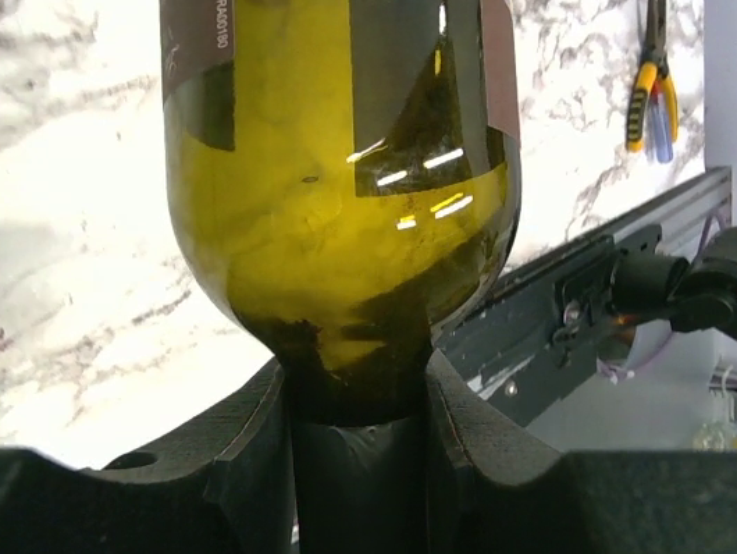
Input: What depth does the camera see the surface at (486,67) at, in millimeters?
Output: 102 millimeters.
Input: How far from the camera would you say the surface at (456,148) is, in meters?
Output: 0.097 meters.
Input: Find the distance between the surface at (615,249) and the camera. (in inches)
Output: 20.9 inches.
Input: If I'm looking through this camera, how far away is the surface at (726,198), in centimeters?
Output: 70.6 centimeters.
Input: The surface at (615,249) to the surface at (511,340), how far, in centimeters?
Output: 17.1 centimeters.
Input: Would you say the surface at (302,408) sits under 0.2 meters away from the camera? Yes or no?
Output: Yes.
